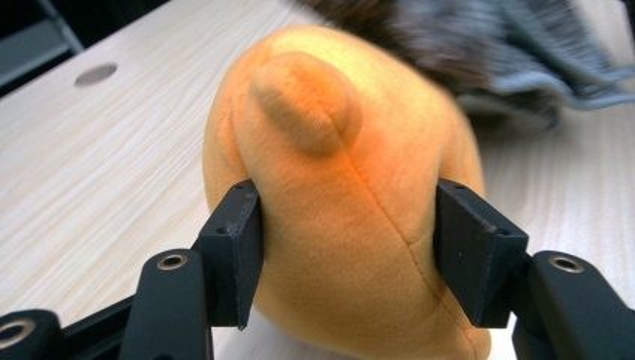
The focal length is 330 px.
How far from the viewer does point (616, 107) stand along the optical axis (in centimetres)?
21.8

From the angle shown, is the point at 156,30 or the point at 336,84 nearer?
the point at 336,84

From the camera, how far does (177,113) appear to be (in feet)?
0.97

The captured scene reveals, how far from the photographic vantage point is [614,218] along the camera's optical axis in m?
0.17

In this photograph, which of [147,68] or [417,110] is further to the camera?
[147,68]

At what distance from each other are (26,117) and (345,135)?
40.6cm

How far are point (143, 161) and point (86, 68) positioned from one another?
24.1cm

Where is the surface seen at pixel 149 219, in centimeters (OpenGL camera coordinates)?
(-11.0, -2.6, -21.2)

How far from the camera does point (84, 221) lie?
221mm

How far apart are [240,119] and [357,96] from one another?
31 millimetres

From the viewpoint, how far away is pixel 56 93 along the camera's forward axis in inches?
14.27

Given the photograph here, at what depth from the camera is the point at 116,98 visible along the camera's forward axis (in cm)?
33.3

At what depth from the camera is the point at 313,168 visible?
7.8 cm

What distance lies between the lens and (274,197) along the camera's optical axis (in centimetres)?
8.1

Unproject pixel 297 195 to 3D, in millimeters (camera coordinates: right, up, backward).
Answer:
(-5, -4, -79)

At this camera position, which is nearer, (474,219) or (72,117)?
(474,219)

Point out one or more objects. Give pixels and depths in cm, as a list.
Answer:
- soft orange toy [352,218]: 7.7 cm

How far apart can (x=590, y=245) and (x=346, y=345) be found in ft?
0.48
